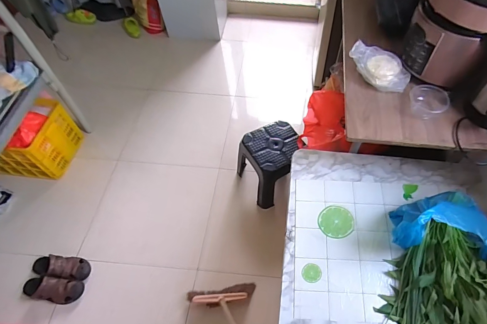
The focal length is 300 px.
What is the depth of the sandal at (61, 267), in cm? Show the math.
Endpoints: (33, 263), (91, 271)
True span ≈ 26.9 cm
Apparent span = √((91 - 33)² + (271 - 263)²) = 59 px
Distance from the camera = focal length × true span / apparent span = 300 × 26.9 / 59 = 136.8 cm
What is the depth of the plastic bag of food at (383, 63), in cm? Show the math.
Endpoints: (350, 49), (407, 85)
True span ≈ 20.9 cm
Apparent span = √((407 - 350)² + (85 - 49)²) = 67 px
Distance from the camera = focal length × true span / apparent span = 300 × 20.9 / 67 = 93.6 cm
